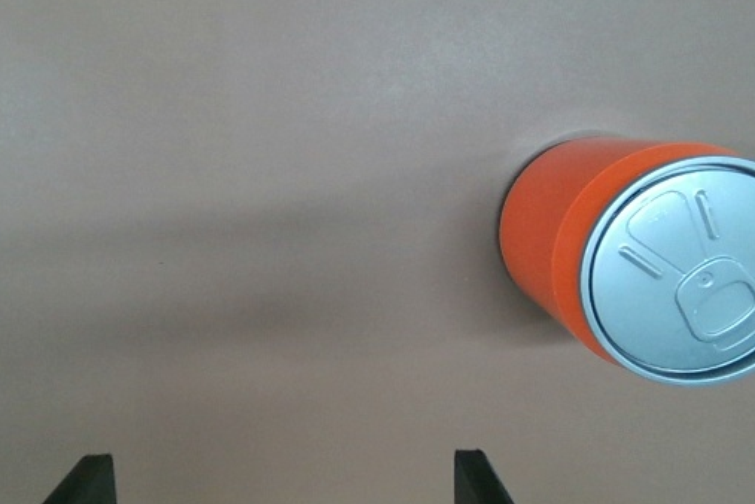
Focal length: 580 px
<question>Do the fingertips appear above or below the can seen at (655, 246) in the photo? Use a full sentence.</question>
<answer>The fingertips appear below the can seen at (655, 246) in the photo.</answer>
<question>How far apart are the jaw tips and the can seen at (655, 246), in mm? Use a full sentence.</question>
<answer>The distance from the fingertips to the can seen at (655, 246) is 344 mm.</answer>
